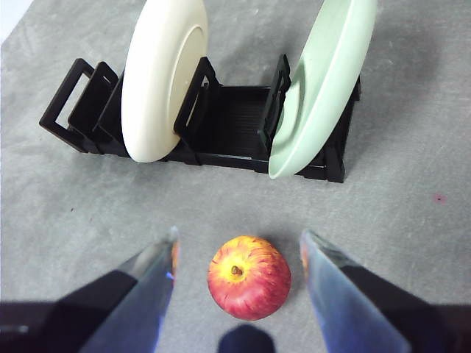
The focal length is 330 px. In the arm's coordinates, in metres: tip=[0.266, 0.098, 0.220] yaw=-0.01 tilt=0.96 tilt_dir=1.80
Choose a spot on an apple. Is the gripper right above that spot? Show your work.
Apple: at (249, 276)
Spot straight below the gripper: (311, 318)
Offset right in the picture ≈ -0.039 m
Offset up in the picture ≈ 0.024 m
Picture right, in the arm's axes = (cos(yaw), sin(yaw)) = (cos(-0.01), sin(-0.01)) = (1.000, -0.010)
Picture up, in the arm's axes = (-sin(yaw), cos(yaw)) = (0.010, 1.000)
Move = offset right × picture right + offset up × picture up = -0.039 × (1.000, -0.010) + 0.024 × (0.010, 1.000) = (-0.039, 0.024) m
Goal = tip + move = (0.266, 0.098) + (-0.039, 0.024) = (0.227, 0.122) m
Distance to move = √((-0.039)² + 0.024²) = 0.046 m
Lined up (within 0.02 m)? 0.046 ≥ 0.02, so no
